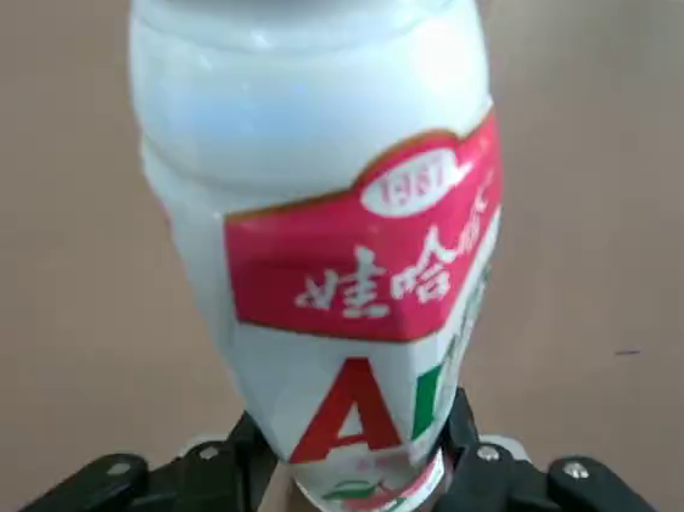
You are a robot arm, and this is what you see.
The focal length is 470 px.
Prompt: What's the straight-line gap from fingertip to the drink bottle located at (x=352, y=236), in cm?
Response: roughly 11.1 cm

